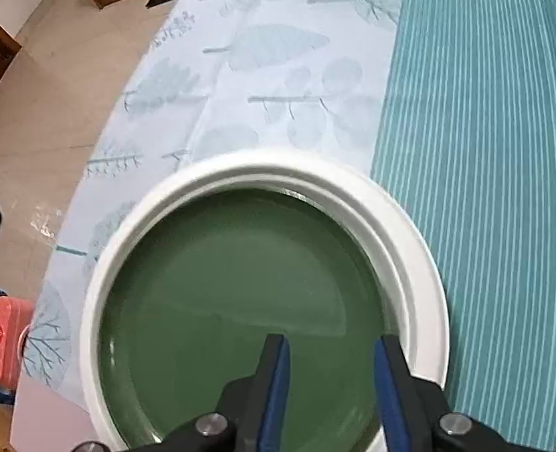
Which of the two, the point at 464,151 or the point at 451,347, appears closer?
the point at 451,347

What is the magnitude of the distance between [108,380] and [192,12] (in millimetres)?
357

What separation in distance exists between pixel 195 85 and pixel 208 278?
0.589 ft

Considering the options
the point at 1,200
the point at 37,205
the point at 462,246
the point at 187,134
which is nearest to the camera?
the point at 462,246

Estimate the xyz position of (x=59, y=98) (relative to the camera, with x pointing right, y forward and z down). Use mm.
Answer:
(-1196, 1908, -684)

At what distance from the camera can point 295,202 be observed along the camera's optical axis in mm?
230

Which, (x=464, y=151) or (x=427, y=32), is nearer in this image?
(x=464, y=151)

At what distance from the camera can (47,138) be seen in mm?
1784

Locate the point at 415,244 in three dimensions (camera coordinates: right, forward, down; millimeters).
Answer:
(68, 194, 9)

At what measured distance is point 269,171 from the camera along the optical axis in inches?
9.66

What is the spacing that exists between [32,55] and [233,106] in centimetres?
296.1

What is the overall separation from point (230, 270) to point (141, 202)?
8.7cm

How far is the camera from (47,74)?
211.6 cm

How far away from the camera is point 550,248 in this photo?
183mm

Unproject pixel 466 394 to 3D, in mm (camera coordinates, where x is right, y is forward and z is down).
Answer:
(90, 173, 83)

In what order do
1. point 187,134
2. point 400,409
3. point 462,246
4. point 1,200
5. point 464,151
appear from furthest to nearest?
point 1,200 → point 187,134 → point 464,151 → point 462,246 → point 400,409

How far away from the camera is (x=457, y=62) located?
250mm

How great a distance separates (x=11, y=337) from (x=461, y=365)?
1.169 m

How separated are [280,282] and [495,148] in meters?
0.149

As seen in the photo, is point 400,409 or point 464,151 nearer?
point 400,409

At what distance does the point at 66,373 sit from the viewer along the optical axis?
264 mm

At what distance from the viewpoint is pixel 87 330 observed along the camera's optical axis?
0.245 meters

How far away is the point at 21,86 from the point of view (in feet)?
7.366
